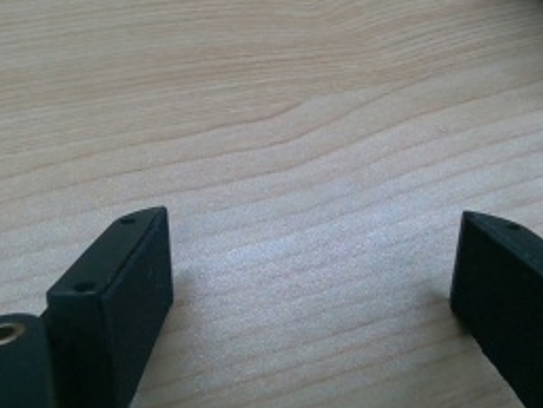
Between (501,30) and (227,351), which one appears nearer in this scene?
(227,351)

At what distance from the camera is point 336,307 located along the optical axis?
0.11 m

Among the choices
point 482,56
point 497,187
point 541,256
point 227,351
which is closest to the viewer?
point 541,256

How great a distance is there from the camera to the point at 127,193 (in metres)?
0.12

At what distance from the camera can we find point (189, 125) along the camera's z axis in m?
0.13

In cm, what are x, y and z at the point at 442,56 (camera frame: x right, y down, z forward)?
(5.6, -4.8, 15.0)

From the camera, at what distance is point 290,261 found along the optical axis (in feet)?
0.38

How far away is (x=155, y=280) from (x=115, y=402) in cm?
2.3

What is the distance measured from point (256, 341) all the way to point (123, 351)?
0.04m

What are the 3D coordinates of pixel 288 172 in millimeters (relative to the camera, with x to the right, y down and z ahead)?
(5, -9, 127)

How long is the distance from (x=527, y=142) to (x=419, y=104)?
0.03 metres

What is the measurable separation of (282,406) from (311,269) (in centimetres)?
3.3

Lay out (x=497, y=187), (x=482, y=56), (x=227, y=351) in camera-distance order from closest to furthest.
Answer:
(x=227, y=351) → (x=497, y=187) → (x=482, y=56)

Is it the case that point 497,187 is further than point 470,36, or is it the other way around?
point 470,36

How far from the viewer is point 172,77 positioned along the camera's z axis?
144 millimetres

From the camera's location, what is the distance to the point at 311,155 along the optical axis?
130 mm

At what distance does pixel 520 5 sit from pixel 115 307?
6.71 inches

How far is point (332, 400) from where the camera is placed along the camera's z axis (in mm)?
98

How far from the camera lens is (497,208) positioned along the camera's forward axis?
0.403 feet

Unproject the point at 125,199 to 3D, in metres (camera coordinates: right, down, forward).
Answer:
(-0.039, -0.001, 0.122)

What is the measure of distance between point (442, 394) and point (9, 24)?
0.562 feet

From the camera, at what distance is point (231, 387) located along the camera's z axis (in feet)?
0.32

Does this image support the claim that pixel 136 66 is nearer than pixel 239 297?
No
